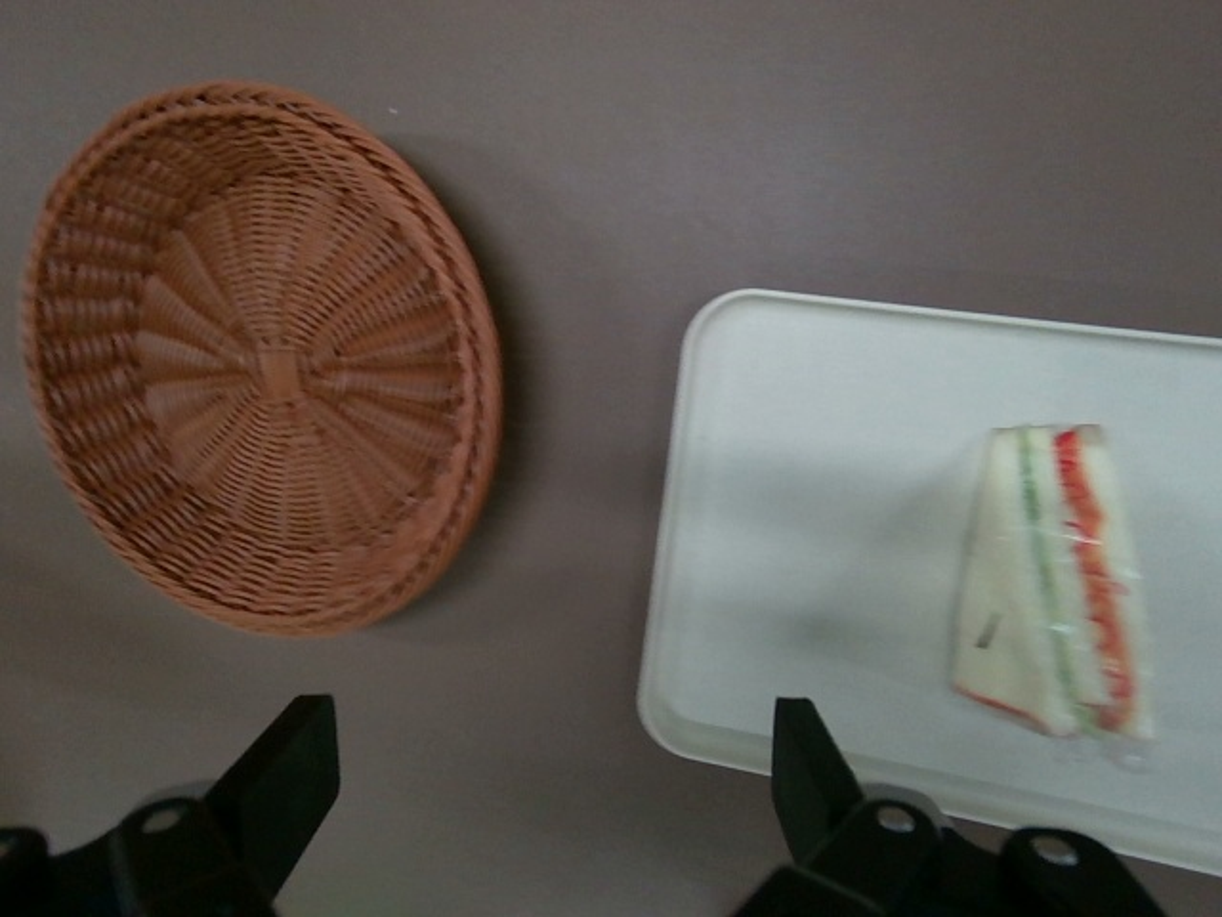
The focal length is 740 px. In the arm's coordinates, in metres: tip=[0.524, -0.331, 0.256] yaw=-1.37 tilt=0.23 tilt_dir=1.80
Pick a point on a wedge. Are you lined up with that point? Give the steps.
Wedge: pixel (1054, 583)
Going straight down, the gripper lands at: (694, 486)
Error right in the image: about 0.162 m
Error up in the image: about -0.024 m
Image right, in the arm's axes = (cos(yaw), sin(yaw)) = (cos(-1.37), sin(-1.37)) = (0.199, -0.980)
Image up, in the arm's axes = (-sin(yaw), cos(yaw)) = (0.980, 0.199)
Move = error right * image right + error up * image up = 0.162 * (0.199, -0.980) + (-0.024) * (0.980, 0.199) = (0.009, -0.164) m
Target = tip + move = (0.524, -0.331) + (0.009, -0.164) = (0.533, -0.495) m
Length of the move = sqrt(0.009^2 + (-0.164)^2) = 0.164 m
Lined up (within 0.02 m)? 0.164 >= 0.02, so no
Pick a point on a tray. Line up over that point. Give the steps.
Tray: pixel (802, 497)
Going straight down, the gripper lands at: (694, 486)
Error right in the image: about 0.057 m
Error up in the image: about -0.004 m
Image right, in the arm's axes = (cos(yaw), sin(yaw)) = (cos(-1.37), sin(-1.37)) = (0.199, -0.980)
Image up, in the arm's axes = (-sin(yaw), cos(yaw)) = (0.980, 0.199)
Move = error right * image right + error up * image up = 0.057 * (0.199, -0.980) + (-0.004) * (0.980, 0.199) = (0.007, -0.057) m
Target = tip + move = (0.524, -0.331) + (0.007, -0.057) = (0.531, -0.388) m
Length of the move = sqrt(0.007^2 + (-0.057)^2) = 0.057 m
Lined up before the move (within 0.02 m)? 0.057 >= 0.02, so no
